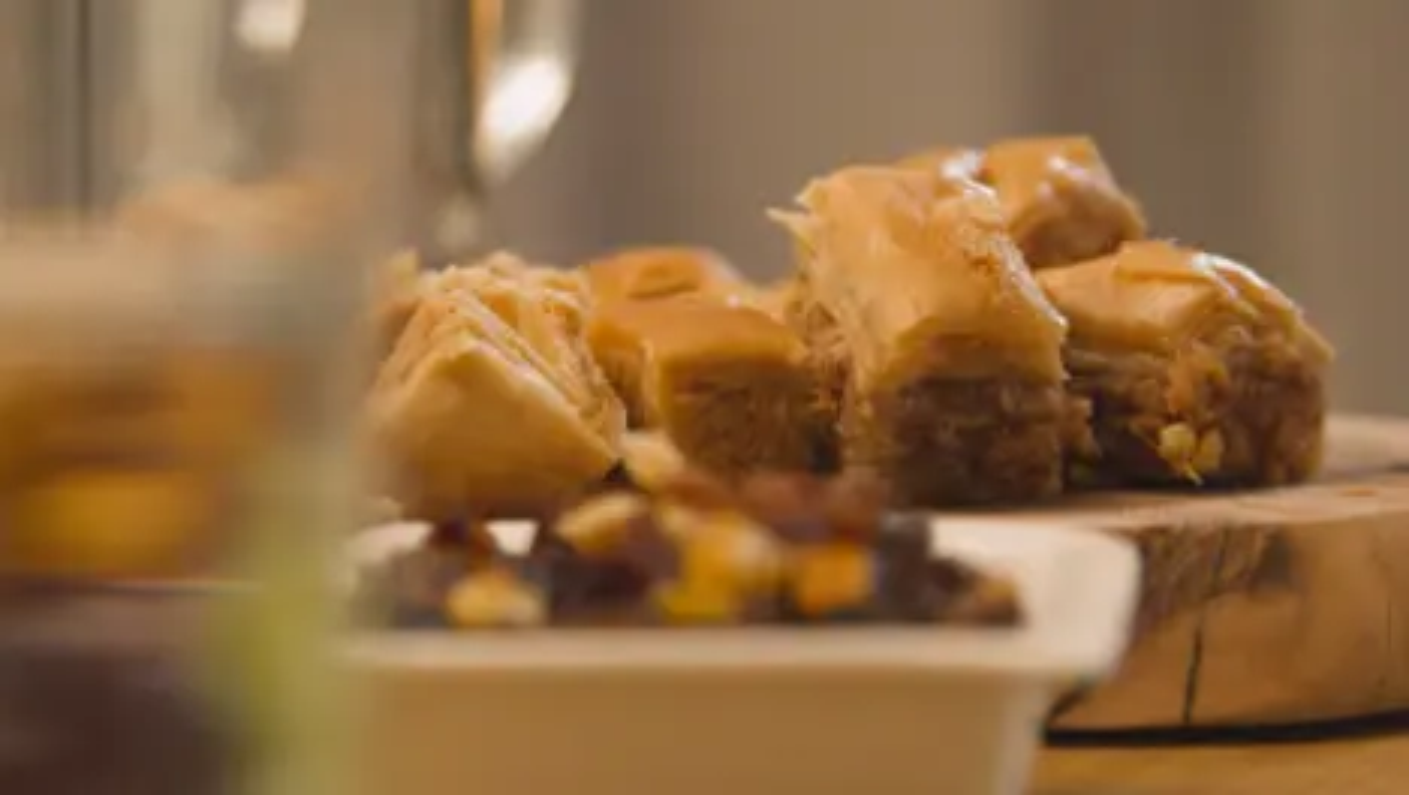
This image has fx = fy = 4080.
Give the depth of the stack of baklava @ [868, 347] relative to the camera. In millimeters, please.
569
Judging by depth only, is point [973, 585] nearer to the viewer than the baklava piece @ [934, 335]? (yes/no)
yes
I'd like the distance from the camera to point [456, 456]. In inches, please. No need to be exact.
21
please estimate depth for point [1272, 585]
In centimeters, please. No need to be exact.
54
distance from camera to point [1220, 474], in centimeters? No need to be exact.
60
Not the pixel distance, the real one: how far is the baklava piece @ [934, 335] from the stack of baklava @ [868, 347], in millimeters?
13
